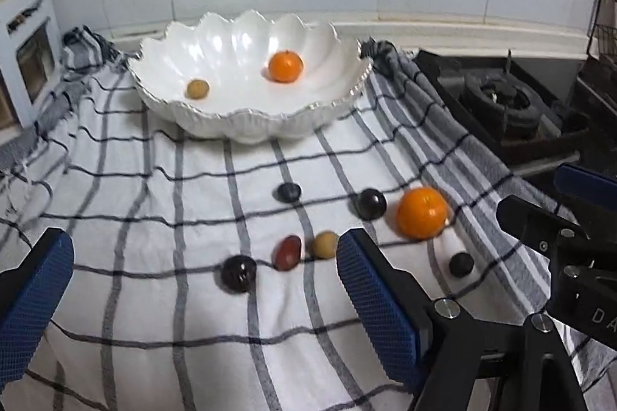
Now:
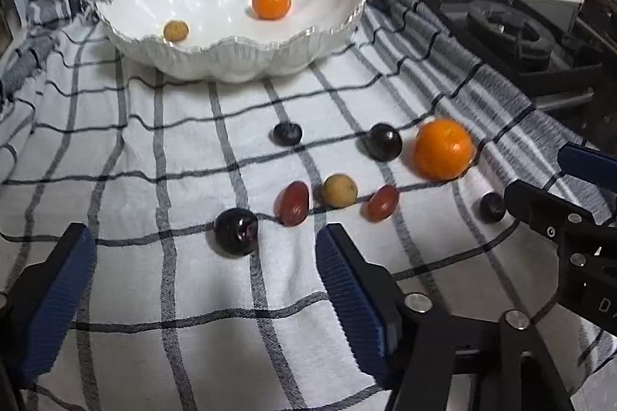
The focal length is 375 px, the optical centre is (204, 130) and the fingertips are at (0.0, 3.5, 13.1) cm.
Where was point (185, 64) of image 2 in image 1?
[205, 126]
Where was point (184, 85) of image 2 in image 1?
[202, 141]
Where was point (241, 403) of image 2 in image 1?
[232, 409]
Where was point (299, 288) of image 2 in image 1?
[285, 322]
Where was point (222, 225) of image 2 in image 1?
[227, 267]
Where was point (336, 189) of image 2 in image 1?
[324, 244]
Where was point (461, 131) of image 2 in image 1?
[439, 198]
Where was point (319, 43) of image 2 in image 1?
[321, 115]
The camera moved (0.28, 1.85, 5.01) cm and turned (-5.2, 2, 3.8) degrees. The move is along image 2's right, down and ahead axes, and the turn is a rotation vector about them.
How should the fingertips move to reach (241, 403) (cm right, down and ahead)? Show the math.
Same point in image 1: (232, 409)
Lens distortion: too large to triangulate
Estimated depth ≈ 14.6 cm
Right of the camera ≈ 1.8 cm
Down from the camera ≈ 13.3 cm
Offset = (right, down, depth) - fingertips = (1.8, 13.3, 14.6) - (0.0, 3.5, 13.1) = (1.8, 9.8, 1.5) cm
Would closing now pinch that exact spot? no
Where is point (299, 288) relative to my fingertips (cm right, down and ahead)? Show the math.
Same point in image 1: (285, 322)
Lens distortion: too large to triangulate
Estimated depth ≈ 19.2 cm
Right of the camera ≈ 5.4 cm
Down from the camera ≈ 8.9 cm
Offset = (right, down, depth) - fingertips = (5.4, 8.9, 19.2) - (0.0, 3.5, 13.1) = (5.4, 5.4, 6.1) cm
Would closing now pinch that exact spot? no
